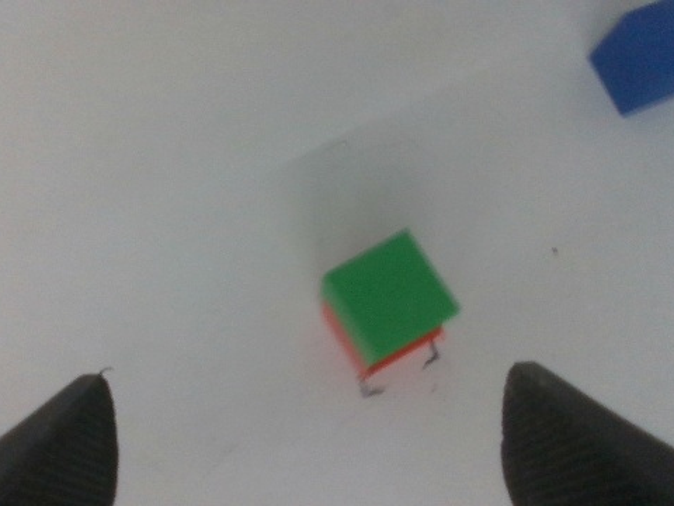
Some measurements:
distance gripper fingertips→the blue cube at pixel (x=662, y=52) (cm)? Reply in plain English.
Straight-line range from the fingertips to the blue cube at pixel (x=662, y=52): 38.1 cm.
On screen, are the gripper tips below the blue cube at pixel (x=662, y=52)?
Yes.
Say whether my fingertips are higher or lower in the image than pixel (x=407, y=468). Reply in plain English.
In the image, the fingertips appear higher than pixel (x=407, y=468).
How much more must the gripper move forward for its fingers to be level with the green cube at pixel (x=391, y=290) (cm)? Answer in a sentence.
Measured along the approach axis, the fingertips are short of the green cube at pixel (x=391, y=290) by 17.8 cm.
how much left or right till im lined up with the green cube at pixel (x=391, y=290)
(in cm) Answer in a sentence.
Relative to the jaws, the side-to-side position of the green cube at pixel (x=391, y=290) is 4.6 cm right.
